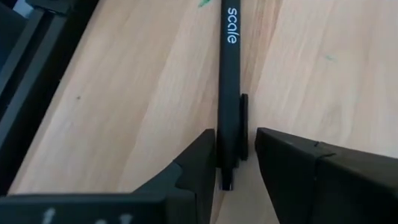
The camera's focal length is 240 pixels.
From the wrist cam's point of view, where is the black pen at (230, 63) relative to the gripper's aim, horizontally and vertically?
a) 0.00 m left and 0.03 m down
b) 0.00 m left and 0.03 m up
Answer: b)
